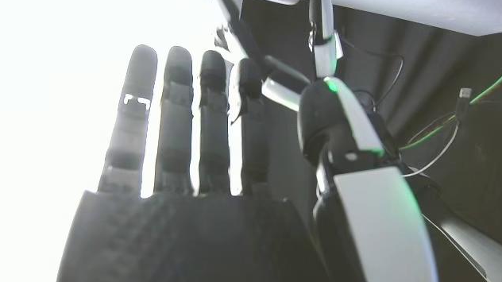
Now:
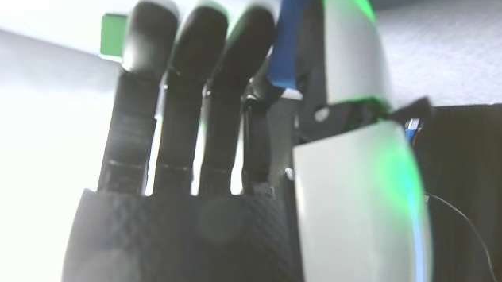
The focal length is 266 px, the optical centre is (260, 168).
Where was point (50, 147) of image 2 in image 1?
[159, 40]
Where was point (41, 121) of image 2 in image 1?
[154, 14]
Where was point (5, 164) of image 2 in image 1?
[128, 49]
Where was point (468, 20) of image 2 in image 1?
out of view
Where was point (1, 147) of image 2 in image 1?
[125, 33]
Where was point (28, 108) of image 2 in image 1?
[145, 0]
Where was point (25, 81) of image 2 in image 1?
out of view
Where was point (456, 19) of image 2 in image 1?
out of view
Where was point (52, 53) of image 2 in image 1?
out of view
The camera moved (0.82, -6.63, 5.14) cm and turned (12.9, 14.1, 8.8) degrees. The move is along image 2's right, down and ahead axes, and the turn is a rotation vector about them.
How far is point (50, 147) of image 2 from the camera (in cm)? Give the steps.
Match in image 1: (159, 40)
Lens distortion: too large to triangulate
Depth by eye ≈ 49.4 cm
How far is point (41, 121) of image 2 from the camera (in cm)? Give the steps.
Match in image 1: (154, 14)
Lens distortion: too large to triangulate
Depth by eye ≈ 46.7 cm
